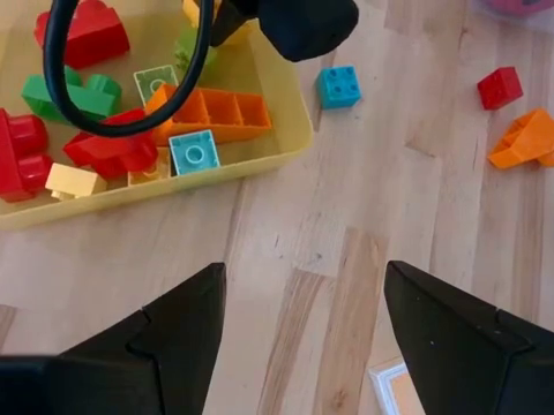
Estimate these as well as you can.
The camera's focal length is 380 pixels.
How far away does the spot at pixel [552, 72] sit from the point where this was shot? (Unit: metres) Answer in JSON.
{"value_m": 0.426}

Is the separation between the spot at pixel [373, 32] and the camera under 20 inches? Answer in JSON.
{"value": true}

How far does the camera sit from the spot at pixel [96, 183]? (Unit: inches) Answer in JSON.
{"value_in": 11.0}

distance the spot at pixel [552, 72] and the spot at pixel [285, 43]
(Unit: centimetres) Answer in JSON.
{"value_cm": 37.1}

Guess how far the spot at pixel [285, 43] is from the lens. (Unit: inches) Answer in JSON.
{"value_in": 9.1}

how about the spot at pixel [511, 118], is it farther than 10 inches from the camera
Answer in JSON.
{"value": true}

